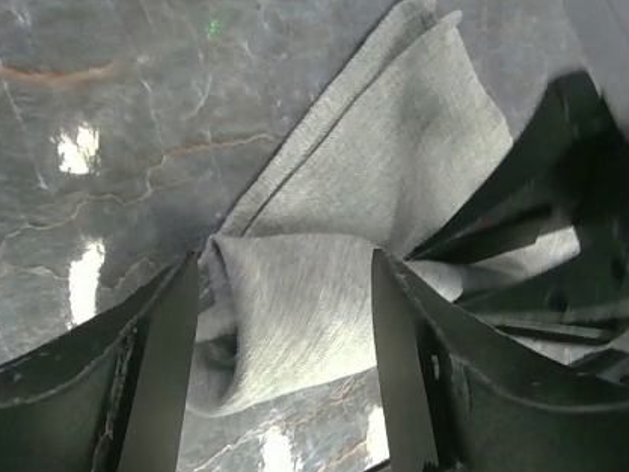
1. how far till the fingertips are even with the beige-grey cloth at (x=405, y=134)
10.8 centimeters
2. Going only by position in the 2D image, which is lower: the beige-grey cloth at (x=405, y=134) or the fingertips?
the fingertips
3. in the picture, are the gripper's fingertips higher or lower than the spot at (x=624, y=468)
higher
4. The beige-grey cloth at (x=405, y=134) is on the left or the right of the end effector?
right
